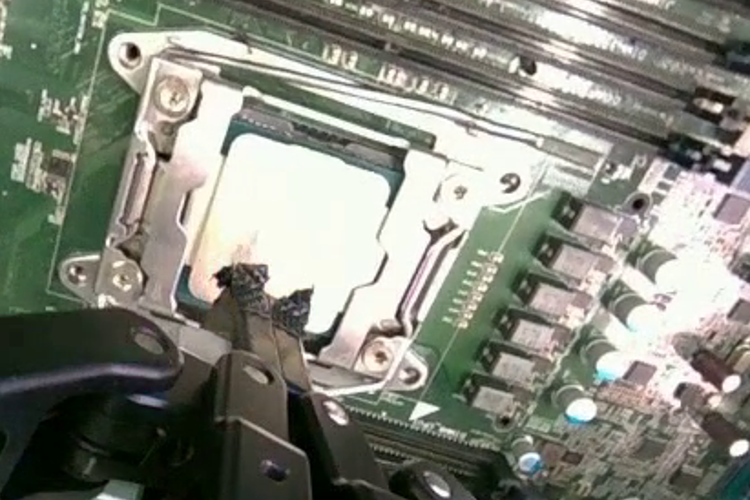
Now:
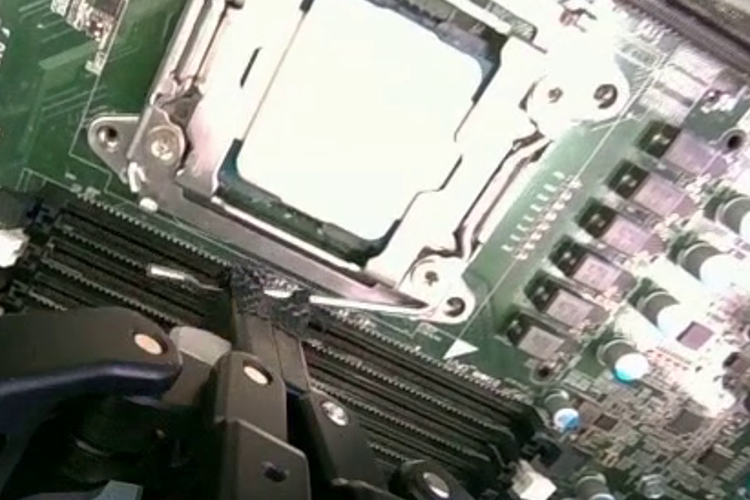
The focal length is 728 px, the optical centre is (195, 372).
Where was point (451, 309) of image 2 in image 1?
[408, 377]
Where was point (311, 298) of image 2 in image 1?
hidden
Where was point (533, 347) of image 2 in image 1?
[487, 404]
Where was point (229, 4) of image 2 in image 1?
[160, 157]
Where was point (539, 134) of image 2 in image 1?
[454, 223]
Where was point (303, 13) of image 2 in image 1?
[224, 157]
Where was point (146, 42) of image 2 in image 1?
[97, 193]
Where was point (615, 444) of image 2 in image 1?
[587, 475]
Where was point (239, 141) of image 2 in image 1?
[188, 267]
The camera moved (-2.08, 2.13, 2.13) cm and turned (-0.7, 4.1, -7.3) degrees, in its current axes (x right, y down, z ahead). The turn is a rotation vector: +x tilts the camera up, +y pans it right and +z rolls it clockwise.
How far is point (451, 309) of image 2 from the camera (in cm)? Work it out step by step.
In image 1: (408, 377)
Lens distortion: small
Corrected for the turn = (408, 377) rotated by (0.7, -4.1, 7.3) degrees = (351, 391)
Disparity in x = 351 − 451 = -100 px
Pixels from centre = 351 − 195 = 156 px
Depth = (focal length × move right − pixels from centre × move ahead) / disparity = (728 × (-2.08) − 156 × 2.13) / (-100) = (-1514.24 − 332.28) / (-100) = -1846.52 / (-100) = 18.5 cm
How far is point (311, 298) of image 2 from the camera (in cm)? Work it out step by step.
In image 1: hidden, so can't triangulate
Depth by eye ≈ 18.1 cm
